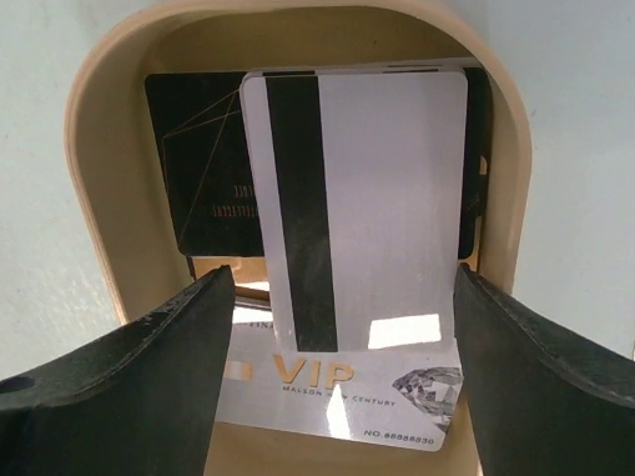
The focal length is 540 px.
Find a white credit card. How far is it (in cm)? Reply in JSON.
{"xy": [356, 135], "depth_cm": 13.5}
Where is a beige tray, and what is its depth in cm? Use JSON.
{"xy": [311, 23], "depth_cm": 13.9}
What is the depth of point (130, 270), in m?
0.140
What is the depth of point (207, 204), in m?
0.151
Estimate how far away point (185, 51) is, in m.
0.143
